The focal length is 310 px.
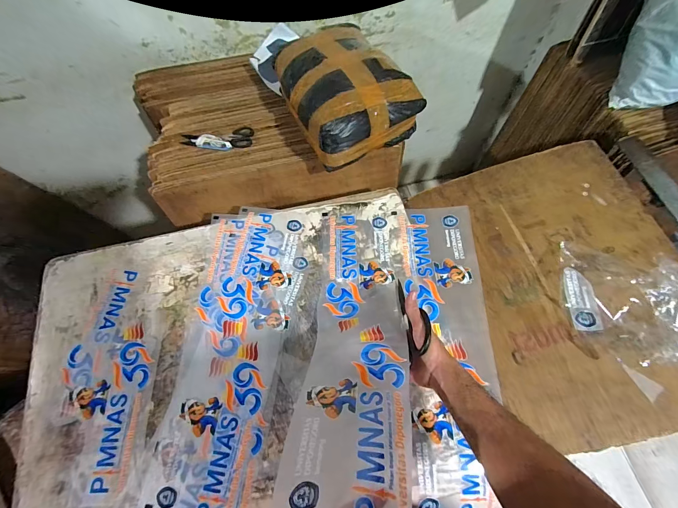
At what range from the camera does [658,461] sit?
115.3 centimetres

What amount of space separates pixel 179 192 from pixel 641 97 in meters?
1.104

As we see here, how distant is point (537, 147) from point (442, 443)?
994 millimetres

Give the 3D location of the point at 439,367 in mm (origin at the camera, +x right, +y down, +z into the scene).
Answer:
(147, 167, 457)

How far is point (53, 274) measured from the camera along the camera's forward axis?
672mm

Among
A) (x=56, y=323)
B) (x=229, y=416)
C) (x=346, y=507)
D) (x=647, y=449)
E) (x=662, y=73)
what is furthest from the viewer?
(x=647, y=449)

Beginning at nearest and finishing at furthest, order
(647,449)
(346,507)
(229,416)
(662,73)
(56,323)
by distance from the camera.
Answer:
(346,507) < (229,416) < (56,323) < (662,73) < (647,449)

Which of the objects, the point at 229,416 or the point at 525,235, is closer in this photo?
the point at 229,416

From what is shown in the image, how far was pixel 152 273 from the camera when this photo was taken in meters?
0.673

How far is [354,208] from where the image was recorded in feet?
2.384

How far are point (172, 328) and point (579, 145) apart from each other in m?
0.955

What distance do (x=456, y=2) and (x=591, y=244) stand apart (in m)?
0.778

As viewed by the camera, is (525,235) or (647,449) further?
(647,449)

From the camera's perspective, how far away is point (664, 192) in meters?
0.620

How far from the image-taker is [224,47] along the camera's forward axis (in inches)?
34.13

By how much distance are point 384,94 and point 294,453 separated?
24.58 inches

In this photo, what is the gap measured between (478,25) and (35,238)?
1618 millimetres

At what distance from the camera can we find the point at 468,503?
52.0cm

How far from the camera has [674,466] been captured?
114.9cm

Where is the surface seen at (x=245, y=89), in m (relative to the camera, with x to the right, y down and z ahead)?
(-0.251, -0.444, 0.838)

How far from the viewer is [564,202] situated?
666mm

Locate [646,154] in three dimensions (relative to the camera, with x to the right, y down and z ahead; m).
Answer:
(0.641, -0.207, 0.648)

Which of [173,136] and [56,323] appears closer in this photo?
[56,323]
